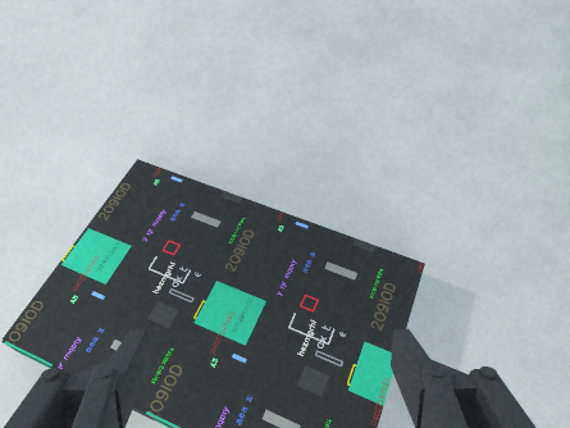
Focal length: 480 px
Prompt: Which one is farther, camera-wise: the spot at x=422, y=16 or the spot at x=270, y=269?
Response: The spot at x=422, y=16

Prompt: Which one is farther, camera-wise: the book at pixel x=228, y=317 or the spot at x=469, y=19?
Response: The spot at x=469, y=19

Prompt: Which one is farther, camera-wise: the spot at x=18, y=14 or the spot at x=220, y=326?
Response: The spot at x=18, y=14

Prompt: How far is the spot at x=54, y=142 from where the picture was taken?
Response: Around 31.3 cm

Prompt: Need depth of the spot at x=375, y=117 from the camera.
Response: Around 32.9 cm

